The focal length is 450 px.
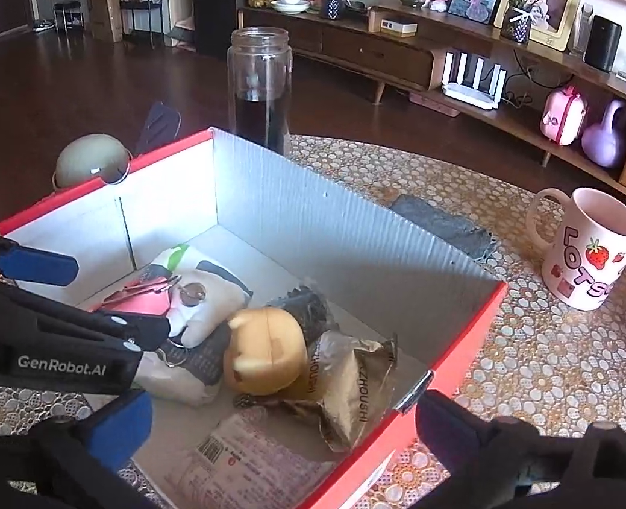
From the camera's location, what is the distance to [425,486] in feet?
0.83

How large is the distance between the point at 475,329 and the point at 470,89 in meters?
1.76

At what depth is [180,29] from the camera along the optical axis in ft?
8.52

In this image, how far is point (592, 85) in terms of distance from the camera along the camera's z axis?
1.36 metres

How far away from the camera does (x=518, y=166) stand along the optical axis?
1.62 m

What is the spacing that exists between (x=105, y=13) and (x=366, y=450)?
3599mm

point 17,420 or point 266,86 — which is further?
point 266,86

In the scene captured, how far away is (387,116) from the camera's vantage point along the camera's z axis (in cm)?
186.6

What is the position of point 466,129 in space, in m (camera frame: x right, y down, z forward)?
(0.667, -0.546, 1.824)

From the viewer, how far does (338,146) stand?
1.931 ft

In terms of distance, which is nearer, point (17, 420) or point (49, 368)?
point (49, 368)

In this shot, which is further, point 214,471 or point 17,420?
point 17,420

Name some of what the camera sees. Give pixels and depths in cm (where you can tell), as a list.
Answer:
- box (453, 361)
- yellow case (266, 355): 23.6 cm
- pink printed packet (248, 467): 21.1 cm
- snack packet (350, 391): 25.9 cm
- pink clip (143, 298): 26.5 cm

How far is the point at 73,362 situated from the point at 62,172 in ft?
1.13

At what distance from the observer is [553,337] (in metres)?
0.36

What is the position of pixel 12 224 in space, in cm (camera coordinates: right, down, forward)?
(-21.0, -2.6, 26.5)

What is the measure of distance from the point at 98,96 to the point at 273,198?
220.9cm

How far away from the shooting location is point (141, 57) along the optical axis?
259.3 cm
